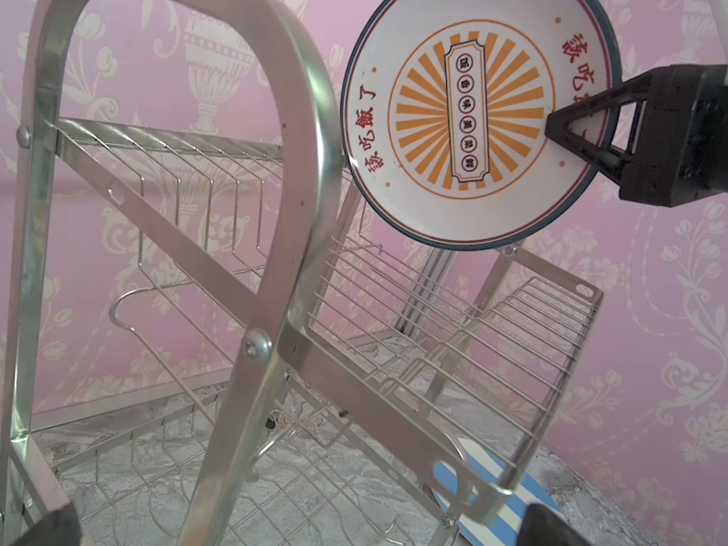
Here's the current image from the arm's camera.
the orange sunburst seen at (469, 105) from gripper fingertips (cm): 33
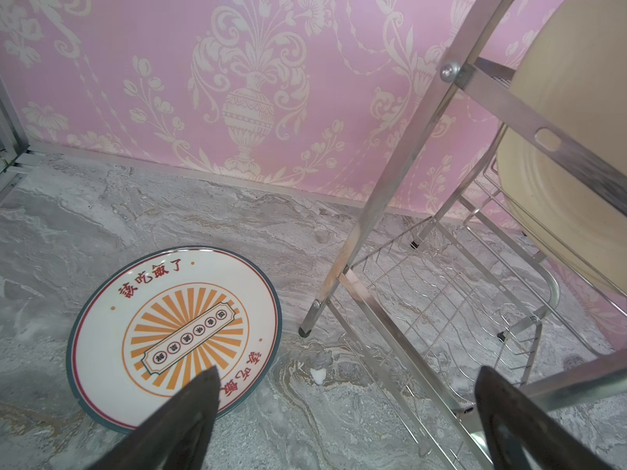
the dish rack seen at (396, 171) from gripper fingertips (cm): 13
